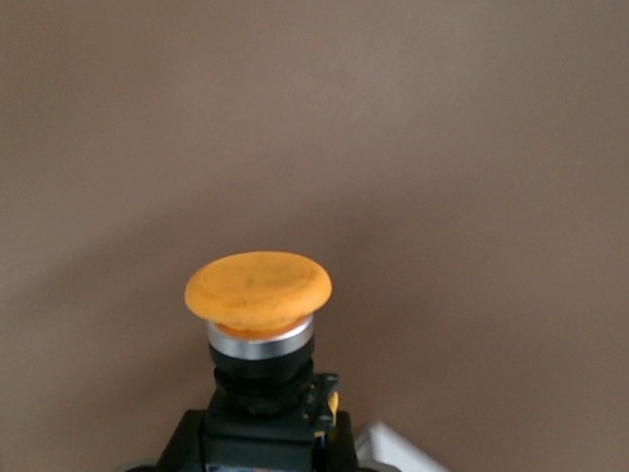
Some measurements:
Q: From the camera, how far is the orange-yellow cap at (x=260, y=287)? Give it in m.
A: About 0.138 m
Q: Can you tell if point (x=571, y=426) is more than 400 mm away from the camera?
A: Yes
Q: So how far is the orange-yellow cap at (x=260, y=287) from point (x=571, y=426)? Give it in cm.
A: About 46.6 cm
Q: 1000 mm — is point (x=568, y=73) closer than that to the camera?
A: Yes
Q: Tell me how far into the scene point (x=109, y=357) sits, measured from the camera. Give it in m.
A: About 0.494 m
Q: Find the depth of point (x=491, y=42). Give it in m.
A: About 0.424 m
